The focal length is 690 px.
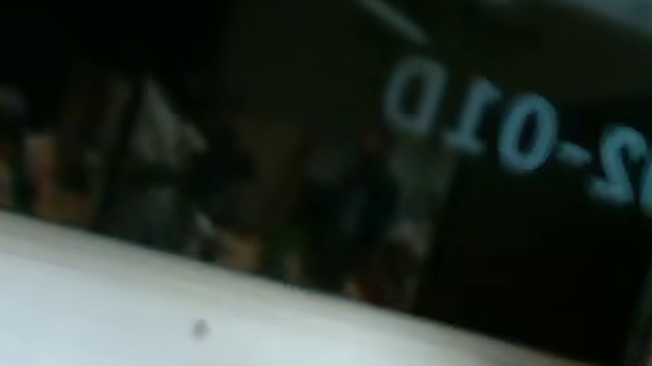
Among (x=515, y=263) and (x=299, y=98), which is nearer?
(x=299, y=98)

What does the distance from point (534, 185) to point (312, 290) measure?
305mm

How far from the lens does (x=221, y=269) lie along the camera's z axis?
2.589 feet

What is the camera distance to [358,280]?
0.819 meters

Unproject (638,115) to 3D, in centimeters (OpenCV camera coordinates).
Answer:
(39.8, -8.6, 86.6)

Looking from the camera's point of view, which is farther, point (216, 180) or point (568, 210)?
point (568, 210)

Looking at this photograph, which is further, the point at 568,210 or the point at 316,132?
the point at 568,210

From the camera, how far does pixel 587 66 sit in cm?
85.0

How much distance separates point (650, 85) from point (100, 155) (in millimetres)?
674

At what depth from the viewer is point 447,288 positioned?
0.839 meters

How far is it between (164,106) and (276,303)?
0.829 feet

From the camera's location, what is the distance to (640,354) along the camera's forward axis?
0.890 m

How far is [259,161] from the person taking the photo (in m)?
0.791

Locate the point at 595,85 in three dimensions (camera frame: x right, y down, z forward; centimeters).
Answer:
(33.7, -12.1, 85.4)

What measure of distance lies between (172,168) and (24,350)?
9.98 inches

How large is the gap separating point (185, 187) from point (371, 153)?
8.58 inches

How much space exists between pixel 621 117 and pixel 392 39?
1.024ft

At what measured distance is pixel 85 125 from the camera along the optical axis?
75.6cm

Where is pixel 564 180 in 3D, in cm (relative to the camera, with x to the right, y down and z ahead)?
(30.0, -0.2, 85.6)

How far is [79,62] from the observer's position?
2.465 feet

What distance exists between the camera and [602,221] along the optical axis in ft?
2.848
